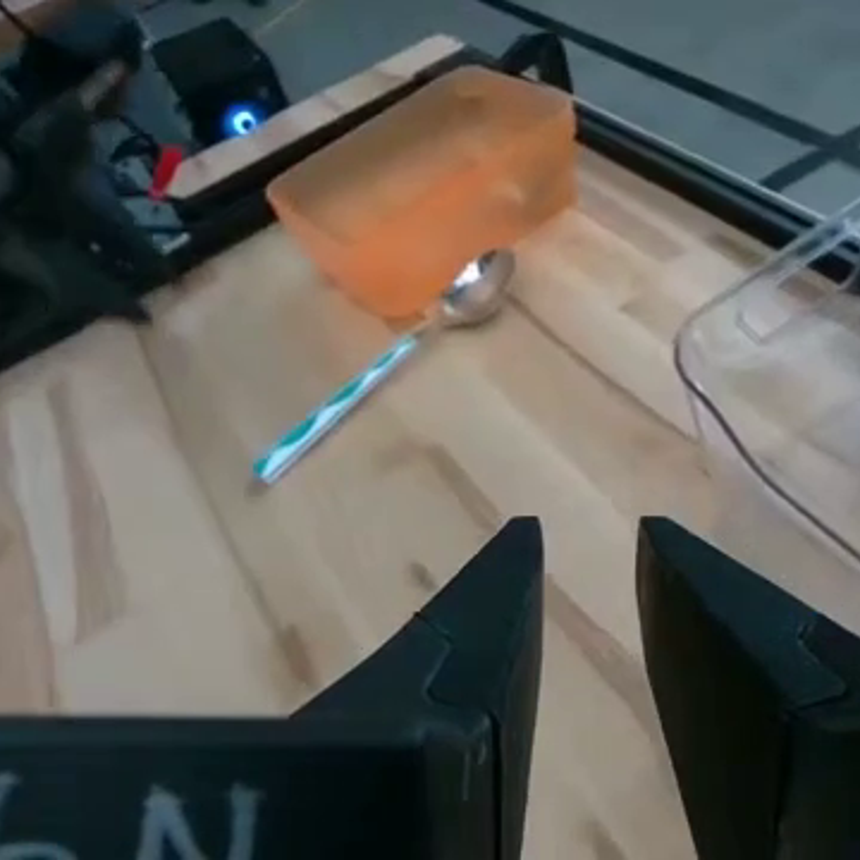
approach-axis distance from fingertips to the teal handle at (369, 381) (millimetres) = 345
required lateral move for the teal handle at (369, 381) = left
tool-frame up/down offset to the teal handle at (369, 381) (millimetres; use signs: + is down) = 83
